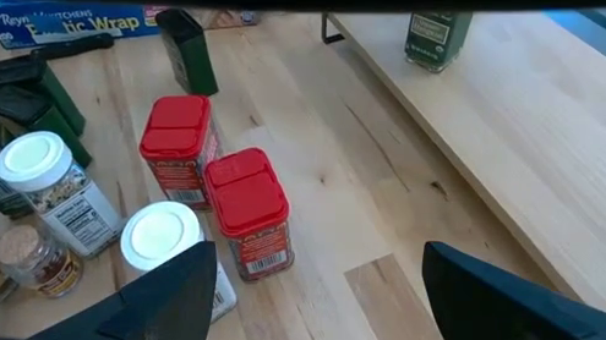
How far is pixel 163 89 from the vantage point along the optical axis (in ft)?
1.493

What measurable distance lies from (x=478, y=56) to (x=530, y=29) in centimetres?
7.6

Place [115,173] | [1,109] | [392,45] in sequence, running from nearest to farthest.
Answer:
[1,109]
[115,173]
[392,45]

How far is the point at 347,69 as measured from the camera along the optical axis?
0.465 metres

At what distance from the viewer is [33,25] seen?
1.634ft

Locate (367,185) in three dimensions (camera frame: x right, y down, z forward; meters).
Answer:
(0.058, 0.014, 0.363)

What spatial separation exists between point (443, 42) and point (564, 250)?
197mm

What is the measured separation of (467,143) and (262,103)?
0.212 metres

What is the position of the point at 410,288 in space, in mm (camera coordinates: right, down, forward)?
(82, 90, 301)

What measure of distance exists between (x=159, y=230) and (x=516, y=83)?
0.337m

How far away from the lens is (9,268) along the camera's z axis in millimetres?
263

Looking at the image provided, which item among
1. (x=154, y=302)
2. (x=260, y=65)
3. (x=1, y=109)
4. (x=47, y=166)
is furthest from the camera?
(x=260, y=65)

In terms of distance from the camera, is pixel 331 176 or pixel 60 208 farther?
pixel 331 176

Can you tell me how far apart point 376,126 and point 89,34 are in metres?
0.392

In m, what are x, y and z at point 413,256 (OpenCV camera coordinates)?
(0.087, 0.069, 0.317)

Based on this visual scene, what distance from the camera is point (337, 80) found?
0.454 metres

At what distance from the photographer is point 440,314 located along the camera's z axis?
3.76 inches

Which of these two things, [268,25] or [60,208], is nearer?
[60,208]

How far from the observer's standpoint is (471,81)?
14.99 inches

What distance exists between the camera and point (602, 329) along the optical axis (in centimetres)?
6.1

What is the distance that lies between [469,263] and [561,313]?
24 mm

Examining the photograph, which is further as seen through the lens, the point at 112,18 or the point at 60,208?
the point at 112,18

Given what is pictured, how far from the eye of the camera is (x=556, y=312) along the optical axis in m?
0.067
